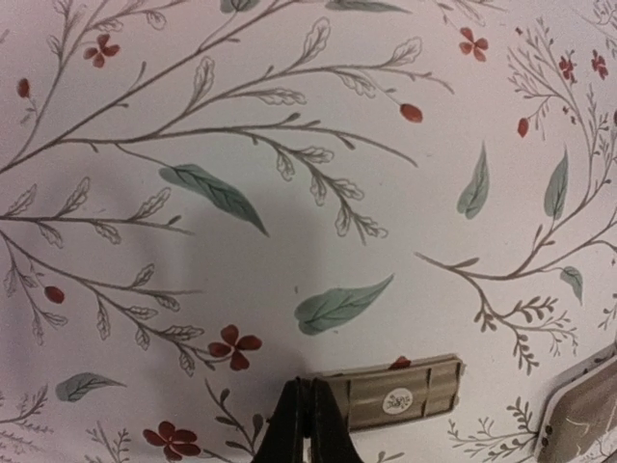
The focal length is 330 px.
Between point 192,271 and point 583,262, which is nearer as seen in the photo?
point 192,271

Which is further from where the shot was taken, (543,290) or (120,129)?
(543,290)

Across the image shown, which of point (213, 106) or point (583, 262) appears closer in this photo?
point (213, 106)

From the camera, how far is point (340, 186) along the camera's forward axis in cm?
9.4

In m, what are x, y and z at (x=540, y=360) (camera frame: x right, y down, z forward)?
(0.103, 0.059, 0.111)

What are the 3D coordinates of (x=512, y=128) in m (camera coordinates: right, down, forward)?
(0.076, -0.036, 0.102)

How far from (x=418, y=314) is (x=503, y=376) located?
0.182 ft

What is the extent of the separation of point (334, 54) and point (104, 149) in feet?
0.247

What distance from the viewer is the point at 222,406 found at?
9.4 cm

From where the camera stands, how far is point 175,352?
91 mm

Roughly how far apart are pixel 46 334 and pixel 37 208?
0.140ft

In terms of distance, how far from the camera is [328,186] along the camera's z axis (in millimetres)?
94

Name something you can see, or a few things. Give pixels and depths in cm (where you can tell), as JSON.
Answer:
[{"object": "remote", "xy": [580, 424]}, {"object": "small tan cover panel", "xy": [400, 394], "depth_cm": 10.1}]

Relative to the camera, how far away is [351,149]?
3.70 inches

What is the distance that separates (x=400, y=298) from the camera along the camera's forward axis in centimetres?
9.9

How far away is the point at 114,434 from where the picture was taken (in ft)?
0.293

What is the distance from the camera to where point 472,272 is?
0.336ft

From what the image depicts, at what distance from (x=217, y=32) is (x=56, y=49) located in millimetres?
58
